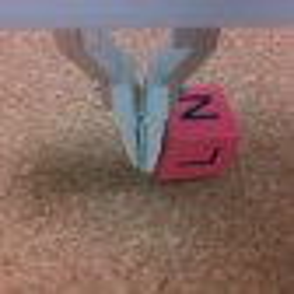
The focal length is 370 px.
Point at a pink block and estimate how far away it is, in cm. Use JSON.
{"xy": [201, 134], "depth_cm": 17.3}
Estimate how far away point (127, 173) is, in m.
0.20
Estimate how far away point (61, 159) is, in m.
0.21
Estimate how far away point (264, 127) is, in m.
0.21
